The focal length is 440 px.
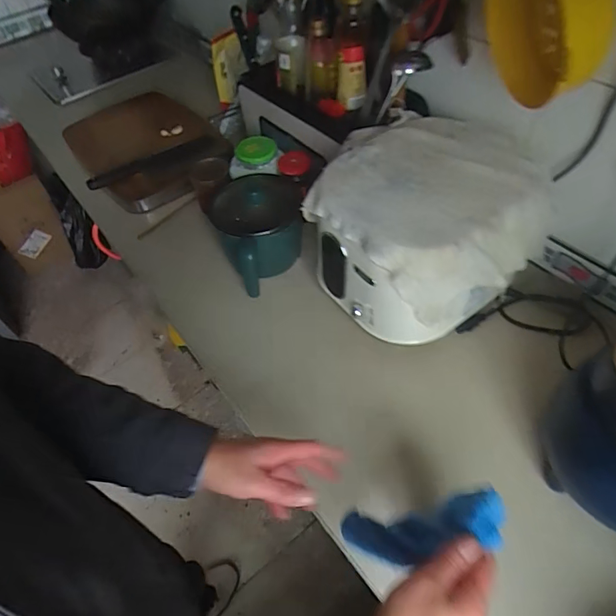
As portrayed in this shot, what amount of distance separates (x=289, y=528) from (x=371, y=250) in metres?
0.975

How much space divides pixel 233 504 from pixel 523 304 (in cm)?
97.7

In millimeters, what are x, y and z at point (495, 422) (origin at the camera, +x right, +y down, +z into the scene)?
(297, 182, 705)

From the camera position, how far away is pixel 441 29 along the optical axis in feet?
2.234

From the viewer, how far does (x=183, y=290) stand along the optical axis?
1.093m

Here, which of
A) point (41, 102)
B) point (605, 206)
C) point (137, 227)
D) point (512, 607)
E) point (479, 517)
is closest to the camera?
point (479, 517)

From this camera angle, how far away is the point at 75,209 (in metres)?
1.801

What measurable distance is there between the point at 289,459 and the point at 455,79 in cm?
63.7

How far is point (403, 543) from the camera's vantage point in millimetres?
455

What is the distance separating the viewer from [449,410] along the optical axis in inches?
28.97

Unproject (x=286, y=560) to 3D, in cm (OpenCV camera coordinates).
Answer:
(-5.9, 69.2, 121.7)

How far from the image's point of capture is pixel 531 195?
0.597 metres

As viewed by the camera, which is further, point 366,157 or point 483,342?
point 483,342

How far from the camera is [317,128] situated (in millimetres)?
756

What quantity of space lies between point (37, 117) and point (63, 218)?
0.466 metres

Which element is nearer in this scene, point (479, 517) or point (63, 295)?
point (479, 517)

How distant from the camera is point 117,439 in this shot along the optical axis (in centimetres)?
41.5

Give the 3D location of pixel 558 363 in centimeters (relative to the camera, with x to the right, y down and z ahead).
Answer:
(37.7, 8.3, 66.9)

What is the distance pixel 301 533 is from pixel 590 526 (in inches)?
34.00

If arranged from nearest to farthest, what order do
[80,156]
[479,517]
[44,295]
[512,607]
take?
[479,517] < [512,607] < [80,156] < [44,295]

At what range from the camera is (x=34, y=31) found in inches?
60.79

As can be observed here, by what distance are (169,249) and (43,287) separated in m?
1.203

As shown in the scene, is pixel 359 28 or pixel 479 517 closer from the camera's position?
pixel 479 517
